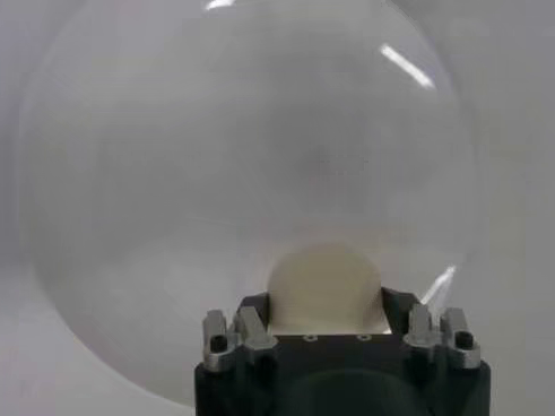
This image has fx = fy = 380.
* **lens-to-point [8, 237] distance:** 25 cm.
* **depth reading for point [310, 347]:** 16 cm.
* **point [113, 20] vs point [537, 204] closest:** Point [113, 20].
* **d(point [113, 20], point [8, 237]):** 15 cm.
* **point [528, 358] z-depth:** 32 cm.
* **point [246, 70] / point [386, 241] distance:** 17 cm.
